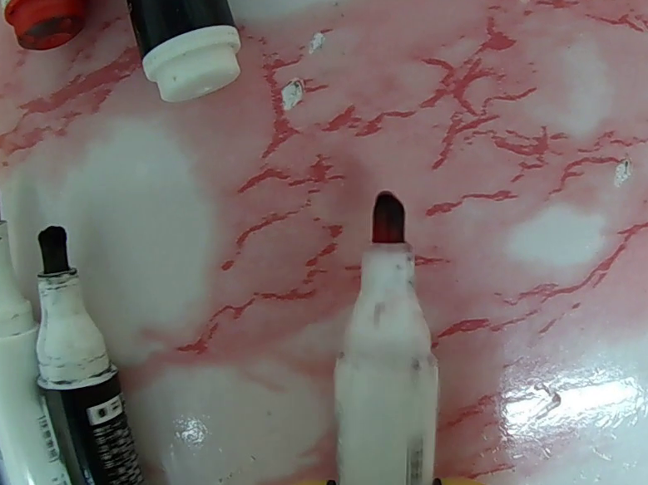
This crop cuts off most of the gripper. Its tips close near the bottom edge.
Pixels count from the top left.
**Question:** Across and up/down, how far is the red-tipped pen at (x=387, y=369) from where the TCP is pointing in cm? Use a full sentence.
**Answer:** Depth aside, aligning with the red-tipped pen needs a move of 1 centimeter right and 3 centimeters up.

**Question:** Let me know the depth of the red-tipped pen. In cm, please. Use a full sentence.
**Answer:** The scene depth at the red-tipped pen is 8 centimeters.

